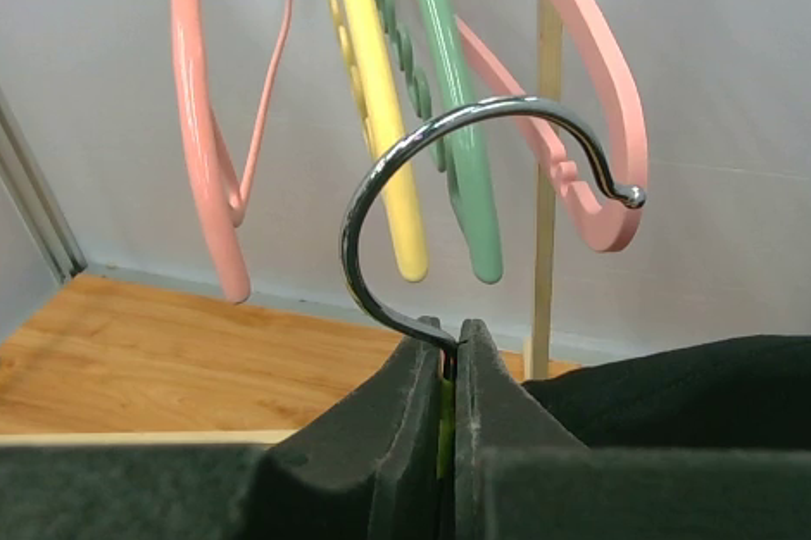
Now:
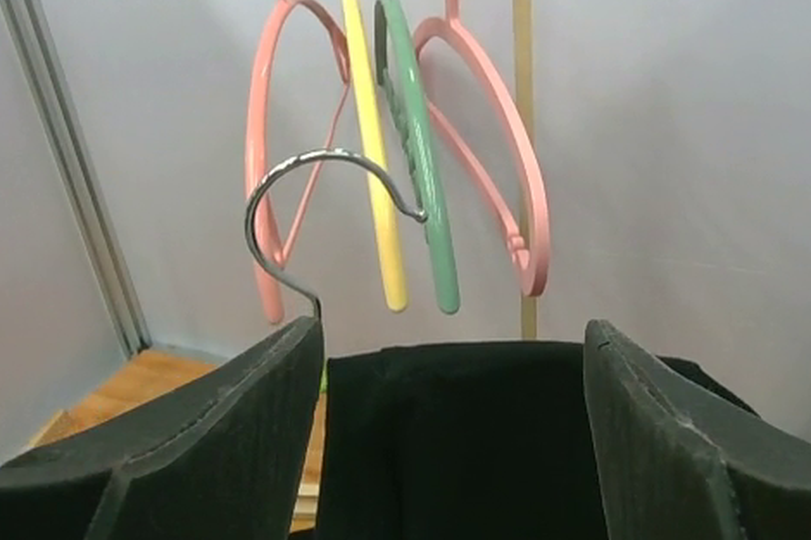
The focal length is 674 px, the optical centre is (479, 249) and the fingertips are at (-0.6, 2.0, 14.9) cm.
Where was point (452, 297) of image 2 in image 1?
[493, 262]
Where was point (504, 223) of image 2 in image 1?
[542, 137]
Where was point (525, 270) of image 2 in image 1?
[593, 215]
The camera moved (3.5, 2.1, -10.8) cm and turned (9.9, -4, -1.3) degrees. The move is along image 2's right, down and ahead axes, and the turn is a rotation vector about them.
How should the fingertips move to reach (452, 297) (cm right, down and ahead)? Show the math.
Same point in image 1: (493, 262)
Lens distortion: small
Corrected for the turn = (493, 262) rotated by (-9.9, 4, 1.3) degrees = (539, 381)
Parallax in x = 539 - 452 = 87 px
Pixels from centre = 539 - 479 = 60 px
Depth = (focal length * move right - pixels from centre * move ahead) / parallax = (674 * 3.5 - 60 * (-10.8)) / 87 = (2359 - (-648)) / 87 = 3007 / 87 = 34.6 cm
Right of the camera = (x - centre x) * depth / focal length = (452 - 479) * 34.6 / 674 = -1.4 cm
Down from the camera = (y - centre y) * depth / focal length = (297 - 249) * 34.6 / 674 = 2.5 cm
Offset = (right, down, depth) - fingertips = (-1.4, 2.5, 34.6) - (-0.6, 2.0, 14.9) = (-0.8, 0.5, 19.7) cm
Would closing now pinch that exact spot? no
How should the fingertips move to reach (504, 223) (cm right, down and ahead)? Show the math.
Same point in image 1: (542, 137)
Lens distortion: small
Corrected for the turn = (542, 137) rotated by (-9.9, 4, 1.3) degrees = (590, 256)
Parallax in x = 590 - 504 = 86 px
Pixels from centre = 590 - 479 = 111 px
Depth = (focal length * move right - pixels from centre * move ahead) / parallax = (674 * 3.5 - 111 * (-10.8)) / 86 = (2359 - (-1198.8)) / 86 = 3557.8 / 86 = 41.4 cm
Right of the camera = (x - centre x) * depth / focal length = (504 - 479) * 41.4 / 674 = 1.5 cm
Down from the camera = (y - centre y) * depth / focal length = (223 - 249) * 41.4 / 674 = -1.6 cm
Offset = (right, down, depth) - fingertips = (1.5, -1.6, 41.4) - (-0.6, 2.0, 14.9) = (2.1, -3.6, 26.5) cm
Would closing now pinch that exact spot? no
